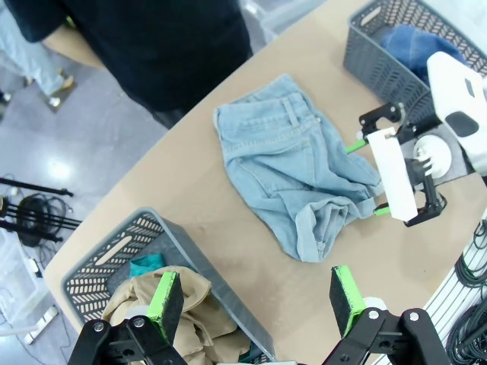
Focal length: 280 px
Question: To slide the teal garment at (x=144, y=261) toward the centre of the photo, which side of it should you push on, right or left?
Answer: Left

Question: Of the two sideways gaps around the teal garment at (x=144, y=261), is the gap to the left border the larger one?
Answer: No

